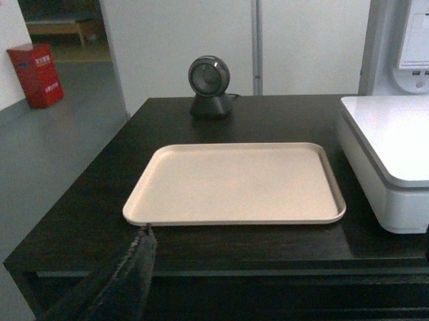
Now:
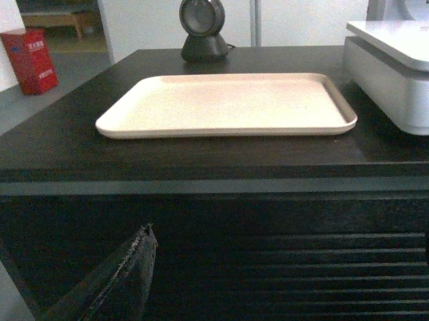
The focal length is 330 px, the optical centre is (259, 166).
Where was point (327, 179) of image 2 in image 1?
[318, 270]
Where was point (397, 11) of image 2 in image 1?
[386, 80]
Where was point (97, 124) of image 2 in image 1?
[124, 212]
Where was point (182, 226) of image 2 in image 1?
[198, 304]
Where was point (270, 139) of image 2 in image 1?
[271, 227]
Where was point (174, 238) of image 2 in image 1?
[191, 313]
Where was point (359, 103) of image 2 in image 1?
[347, 183]
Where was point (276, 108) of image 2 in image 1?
[277, 186]
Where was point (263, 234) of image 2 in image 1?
[266, 310]
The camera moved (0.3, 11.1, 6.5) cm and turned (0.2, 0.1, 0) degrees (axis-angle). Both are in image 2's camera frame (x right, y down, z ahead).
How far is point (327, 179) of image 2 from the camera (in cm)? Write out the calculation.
Same point in image 1: (318, 270)
Lens distortion: small
With the camera's turn undone = (318, 270) rotated by (-0.2, -0.1, 0) degrees = (317, 271)
Parallax in y = 271 − 179 = 92 px
Pixels from centre = 271 − 166 = 105 px
Depth = (focal length × move down − pixels from centre × move ahead) ÷ parallax = (330 × 11.1 − 105 × 6.5) ÷ 92 = (3663 − 682.5) ÷ 92 = 2980.5 ÷ 92 = 32.4 cm
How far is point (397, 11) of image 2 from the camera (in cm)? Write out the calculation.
Same point in image 1: (386, 80)
Lens distortion: small
With the camera's turn undone = (386, 80) rotated by (-0.2, -0.1, 0) degrees = (385, 81)
Parallax in y = 81 − 11 = 70 px
Pixels from centre = 81 − 166 = -85 px
Depth = (focal length × move down − pixels from centre × move ahead) ÷ parallax = (330 × 11.1 − (-85) × 6.5) ÷ 70 = (3663 − (-552.5)) ÷ 70 = 4215.5 ÷ 70 = 60.2 cm
